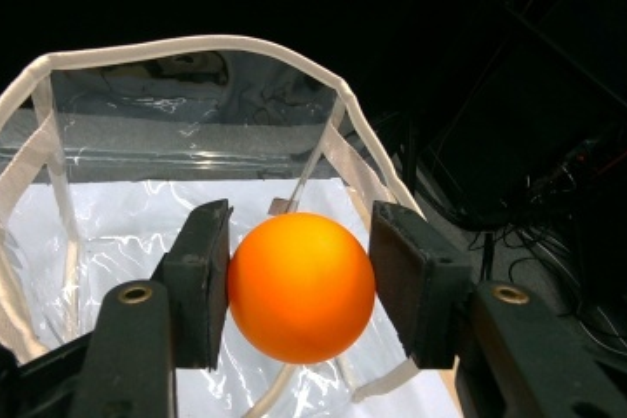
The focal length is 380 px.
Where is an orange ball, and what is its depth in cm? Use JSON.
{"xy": [302, 277], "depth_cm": 8.6}
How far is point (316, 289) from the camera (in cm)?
8.5
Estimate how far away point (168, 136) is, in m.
0.350
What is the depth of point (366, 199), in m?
0.300
